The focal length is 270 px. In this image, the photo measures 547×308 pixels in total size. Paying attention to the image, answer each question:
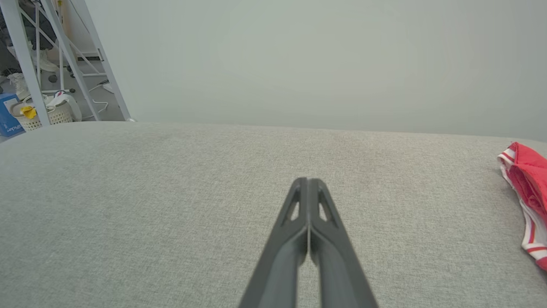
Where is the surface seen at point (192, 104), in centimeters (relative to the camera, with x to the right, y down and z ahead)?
(-19.3, -11.8, 66.3)

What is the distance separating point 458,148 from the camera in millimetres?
355

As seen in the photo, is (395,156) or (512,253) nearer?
(512,253)

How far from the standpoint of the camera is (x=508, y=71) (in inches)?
18.23

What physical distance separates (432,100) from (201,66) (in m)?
0.50

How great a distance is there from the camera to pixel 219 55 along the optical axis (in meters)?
0.59

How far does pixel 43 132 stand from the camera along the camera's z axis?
0.52 m

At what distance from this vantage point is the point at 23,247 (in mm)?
268

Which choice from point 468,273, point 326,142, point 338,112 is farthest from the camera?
point 338,112

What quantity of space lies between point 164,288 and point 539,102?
0.70m

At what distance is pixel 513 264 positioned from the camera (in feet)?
0.65

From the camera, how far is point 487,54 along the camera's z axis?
0.46 meters

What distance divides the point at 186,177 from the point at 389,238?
0.24 meters

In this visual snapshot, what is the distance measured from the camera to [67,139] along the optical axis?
477mm

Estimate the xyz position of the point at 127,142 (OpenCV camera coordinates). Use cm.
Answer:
(-22.9, -1.9, 44.4)

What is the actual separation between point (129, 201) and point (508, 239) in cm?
38.5

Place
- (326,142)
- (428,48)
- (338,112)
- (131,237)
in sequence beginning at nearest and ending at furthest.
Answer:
(131,237) < (326,142) < (428,48) < (338,112)

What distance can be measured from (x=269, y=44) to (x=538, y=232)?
1.666 feet

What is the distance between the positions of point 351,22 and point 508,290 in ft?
1.53

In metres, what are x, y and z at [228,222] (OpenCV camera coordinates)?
(-0.044, 0.068, 0.268)

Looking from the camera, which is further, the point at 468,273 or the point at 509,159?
the point at 509,159

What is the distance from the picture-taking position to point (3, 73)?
1.78 meters

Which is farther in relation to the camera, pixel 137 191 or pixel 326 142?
pixel 326 142
